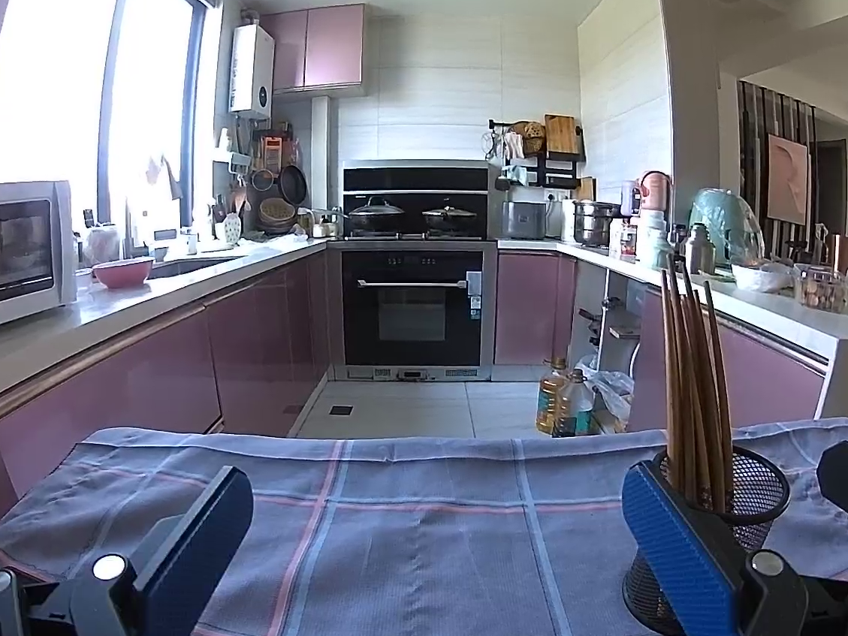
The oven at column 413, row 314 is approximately 0.84 metres in width.
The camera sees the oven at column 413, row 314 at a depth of 2.46 metres.
